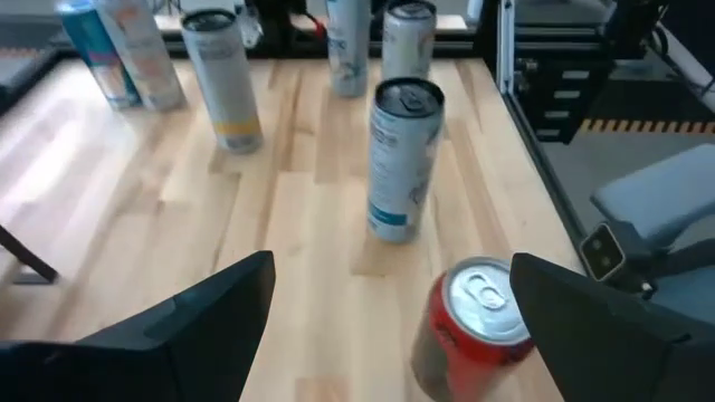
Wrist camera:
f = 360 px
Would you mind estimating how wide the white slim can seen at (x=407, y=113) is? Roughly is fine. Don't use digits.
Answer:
Fifty-three millimetres
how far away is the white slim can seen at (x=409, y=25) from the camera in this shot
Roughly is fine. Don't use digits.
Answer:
Three hundred seventy-five millimetres
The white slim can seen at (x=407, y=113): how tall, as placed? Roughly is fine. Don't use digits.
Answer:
One hundred fifty-six millimetres
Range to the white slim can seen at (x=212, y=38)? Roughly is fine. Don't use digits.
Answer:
Three hundred fifty-two millimetres
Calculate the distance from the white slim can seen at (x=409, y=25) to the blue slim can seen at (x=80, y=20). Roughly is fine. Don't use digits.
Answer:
Three hundred ninety-three millimetres
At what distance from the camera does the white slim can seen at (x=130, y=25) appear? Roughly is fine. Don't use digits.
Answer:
Four hundred thirty millimetres
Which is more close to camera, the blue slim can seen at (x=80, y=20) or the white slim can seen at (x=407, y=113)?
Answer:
The white slim can
